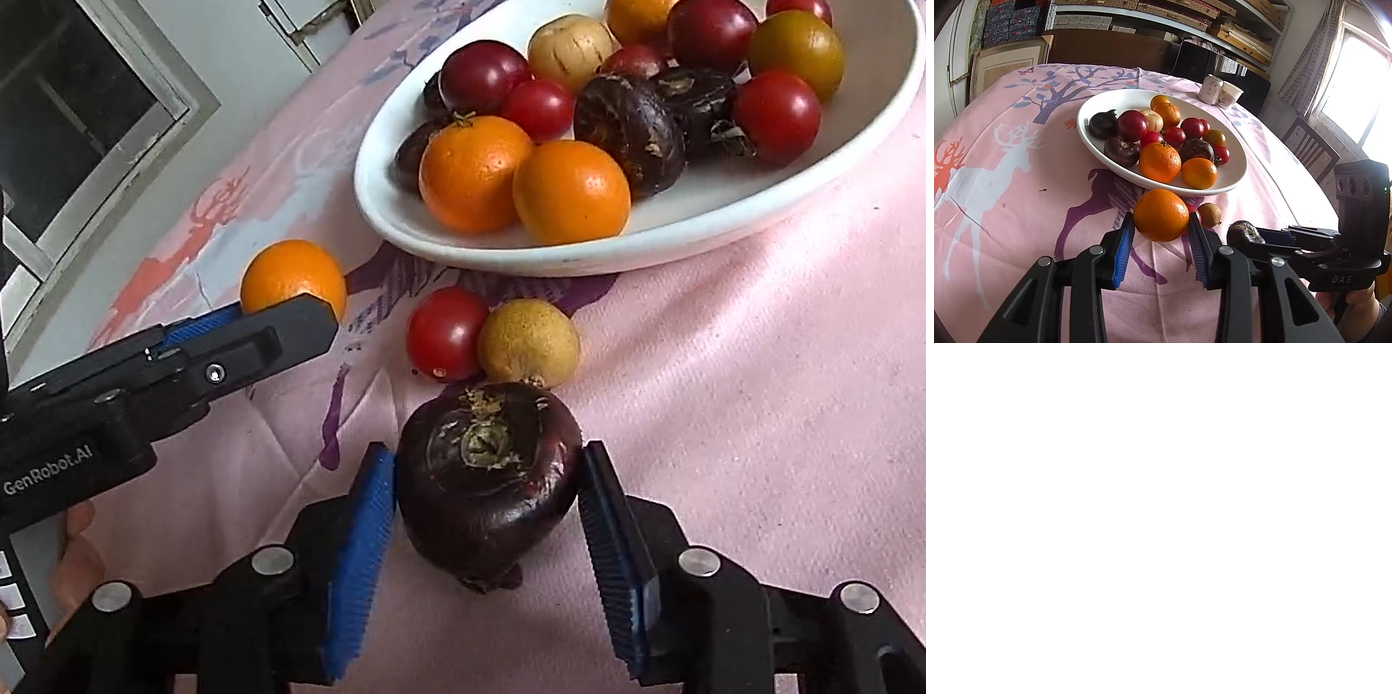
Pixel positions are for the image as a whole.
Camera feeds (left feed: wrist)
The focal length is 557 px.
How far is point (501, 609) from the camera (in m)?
0.12
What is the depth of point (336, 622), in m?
0.07
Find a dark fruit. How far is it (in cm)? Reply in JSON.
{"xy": [490, 483], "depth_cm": 11.2}
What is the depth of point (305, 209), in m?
0.33
